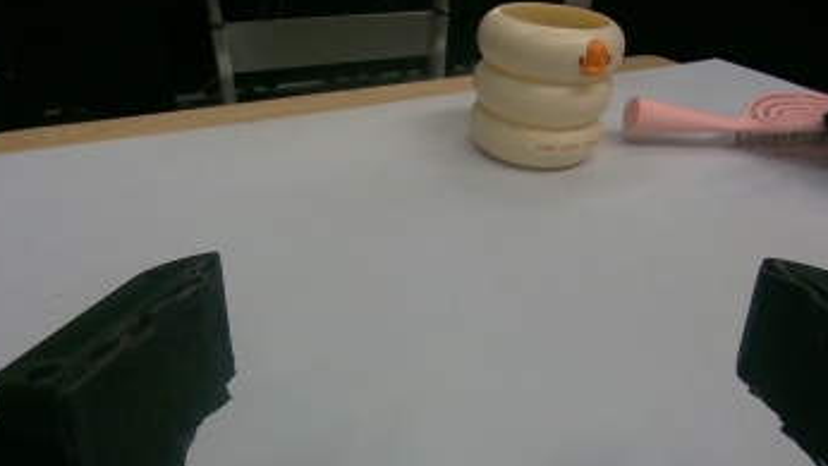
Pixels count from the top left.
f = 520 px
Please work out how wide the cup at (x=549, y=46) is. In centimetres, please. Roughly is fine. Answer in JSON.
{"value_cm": 10}
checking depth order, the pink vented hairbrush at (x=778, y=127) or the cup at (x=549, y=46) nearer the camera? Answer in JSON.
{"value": "cup"}
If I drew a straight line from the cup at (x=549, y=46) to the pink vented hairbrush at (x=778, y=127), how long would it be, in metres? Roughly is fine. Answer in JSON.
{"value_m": 0.23}
